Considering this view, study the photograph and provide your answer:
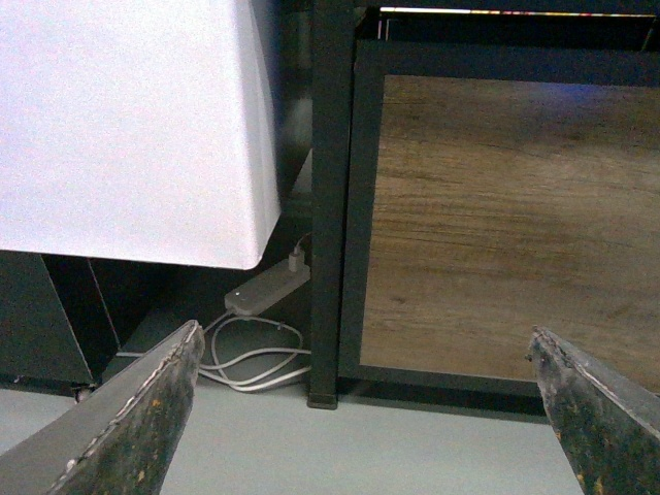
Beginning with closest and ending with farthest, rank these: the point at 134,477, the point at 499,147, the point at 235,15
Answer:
the point at 134,477, the point at 235,15, the point at 499,147

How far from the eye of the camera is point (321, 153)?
449mm

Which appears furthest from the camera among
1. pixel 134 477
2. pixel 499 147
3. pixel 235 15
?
pixel 499 147

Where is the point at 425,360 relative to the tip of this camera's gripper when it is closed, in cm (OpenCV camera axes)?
(13.5, 14.1, 51.6)

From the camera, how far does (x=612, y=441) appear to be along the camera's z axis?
0.245 ft

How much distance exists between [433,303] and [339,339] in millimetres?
162

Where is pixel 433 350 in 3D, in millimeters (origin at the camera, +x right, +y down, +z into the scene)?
(152, 143, 601)

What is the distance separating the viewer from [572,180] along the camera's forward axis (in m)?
0.44

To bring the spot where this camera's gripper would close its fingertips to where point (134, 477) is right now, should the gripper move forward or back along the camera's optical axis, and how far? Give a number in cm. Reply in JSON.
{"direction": "back", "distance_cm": 3.0}

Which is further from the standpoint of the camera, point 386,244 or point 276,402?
point 276,402

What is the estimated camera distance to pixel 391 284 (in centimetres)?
54.1

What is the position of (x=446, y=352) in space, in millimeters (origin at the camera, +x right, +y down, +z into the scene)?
(170, 146, 599)

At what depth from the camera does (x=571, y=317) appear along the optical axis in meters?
0.53

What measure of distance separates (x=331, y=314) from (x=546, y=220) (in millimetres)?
303

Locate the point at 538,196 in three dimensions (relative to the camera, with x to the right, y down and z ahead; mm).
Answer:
(230, -61, 449)

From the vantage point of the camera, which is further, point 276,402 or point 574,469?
point 276,402

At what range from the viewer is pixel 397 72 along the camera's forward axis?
0.40m

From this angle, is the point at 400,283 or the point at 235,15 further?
the point at 400,283

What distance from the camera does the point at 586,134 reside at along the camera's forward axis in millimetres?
411

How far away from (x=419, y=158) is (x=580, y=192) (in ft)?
0.58

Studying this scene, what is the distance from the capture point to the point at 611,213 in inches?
17.75

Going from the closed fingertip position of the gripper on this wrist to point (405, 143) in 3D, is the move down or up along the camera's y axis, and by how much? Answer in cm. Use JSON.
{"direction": "up", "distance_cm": 13.7}

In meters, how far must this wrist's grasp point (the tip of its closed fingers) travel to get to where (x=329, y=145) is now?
0.37

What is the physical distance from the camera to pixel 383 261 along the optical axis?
20.56 inches

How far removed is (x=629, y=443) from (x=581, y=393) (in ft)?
0.04

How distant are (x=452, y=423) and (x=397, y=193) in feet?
1.37

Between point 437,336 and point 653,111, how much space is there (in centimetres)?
35.6
